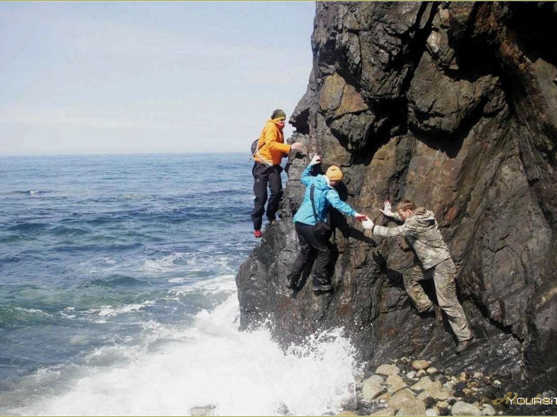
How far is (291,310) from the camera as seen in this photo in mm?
10969

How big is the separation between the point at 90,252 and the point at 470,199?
1784cm

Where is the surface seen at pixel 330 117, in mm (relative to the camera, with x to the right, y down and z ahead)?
(1169, -2052, 10368)

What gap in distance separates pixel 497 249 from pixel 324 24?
6183 mm

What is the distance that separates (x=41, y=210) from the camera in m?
32.2

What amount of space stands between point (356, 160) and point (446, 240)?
262 centimetres

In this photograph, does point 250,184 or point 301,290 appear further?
point 250,184

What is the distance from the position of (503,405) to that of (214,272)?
486 inches

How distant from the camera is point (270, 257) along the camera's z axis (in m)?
11.9

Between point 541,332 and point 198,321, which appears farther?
point 198,321

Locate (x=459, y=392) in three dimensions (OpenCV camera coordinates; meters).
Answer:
(3.36, 3.43, 8.61)

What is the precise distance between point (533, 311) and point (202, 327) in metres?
8.78

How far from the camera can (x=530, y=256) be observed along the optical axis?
29.4 feet

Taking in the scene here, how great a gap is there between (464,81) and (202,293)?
36.3 ft

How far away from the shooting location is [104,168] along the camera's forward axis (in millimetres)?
74483

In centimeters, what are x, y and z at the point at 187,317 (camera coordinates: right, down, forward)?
(-284, 339, 1440)

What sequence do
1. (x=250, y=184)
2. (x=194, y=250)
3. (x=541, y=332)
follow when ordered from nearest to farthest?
(x=541, y=332), (x=194, y=250), (x=250, y=184)

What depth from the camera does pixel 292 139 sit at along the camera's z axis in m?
12.4

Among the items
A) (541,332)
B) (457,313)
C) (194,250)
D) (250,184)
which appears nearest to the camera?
(541,332)

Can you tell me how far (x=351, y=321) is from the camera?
10.3m

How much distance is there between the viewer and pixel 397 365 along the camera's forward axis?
971 cm

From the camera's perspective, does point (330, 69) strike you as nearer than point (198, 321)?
Yes

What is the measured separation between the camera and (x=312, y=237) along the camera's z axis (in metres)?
10.2
